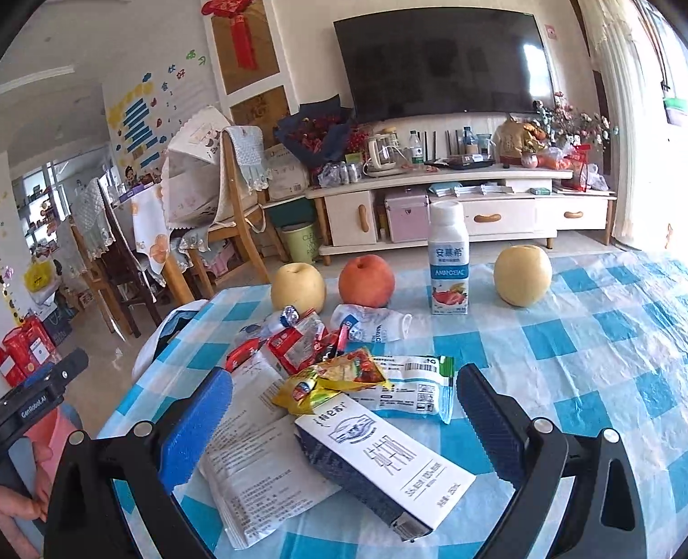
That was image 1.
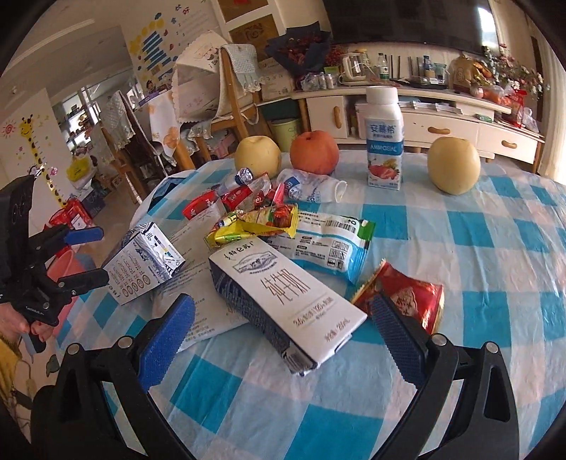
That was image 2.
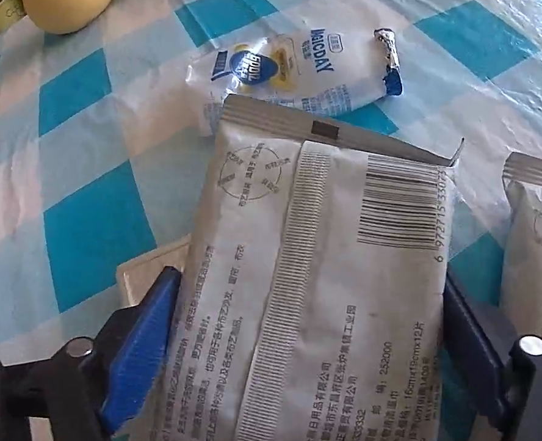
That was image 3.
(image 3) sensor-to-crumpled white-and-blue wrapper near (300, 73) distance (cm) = 15.3
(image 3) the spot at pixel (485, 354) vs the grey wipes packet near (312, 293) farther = grey wipes packet near (312, 293)
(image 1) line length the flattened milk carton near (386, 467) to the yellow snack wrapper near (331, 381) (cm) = 8.7
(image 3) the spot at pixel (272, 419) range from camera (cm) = 8.6
